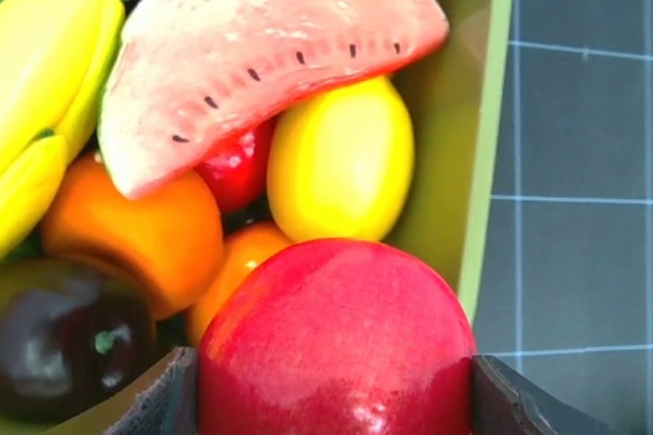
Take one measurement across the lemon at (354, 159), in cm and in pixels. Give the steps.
Physical span ~ 6.4 cm
Edge pixels: (269, 159), (413, 159)
Span in pixels = 413 - 269 = 144 px
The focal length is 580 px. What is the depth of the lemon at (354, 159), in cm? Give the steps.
Distance from the camera = focal length * physical span / span in pixels = 580 * 6.4 / 144 = 25.8 cm
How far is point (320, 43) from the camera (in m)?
0.225
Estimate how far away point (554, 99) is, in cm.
40.5
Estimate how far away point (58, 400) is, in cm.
19.3
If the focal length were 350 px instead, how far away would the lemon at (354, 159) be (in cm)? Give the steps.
Distance from the camera = focal length * physical span / span in pixels = 350 * 6.4 / 144 = 15.6 cm
